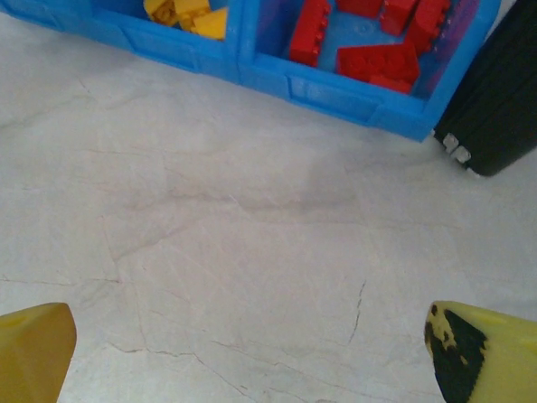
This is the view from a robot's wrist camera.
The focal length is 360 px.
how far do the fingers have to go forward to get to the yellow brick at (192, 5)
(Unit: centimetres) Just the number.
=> 30.2
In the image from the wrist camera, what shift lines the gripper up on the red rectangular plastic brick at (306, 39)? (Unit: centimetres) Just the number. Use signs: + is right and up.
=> (5.1, 5.3)
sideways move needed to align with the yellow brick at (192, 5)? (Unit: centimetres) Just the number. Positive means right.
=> -5.1
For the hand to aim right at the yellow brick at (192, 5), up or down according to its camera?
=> up
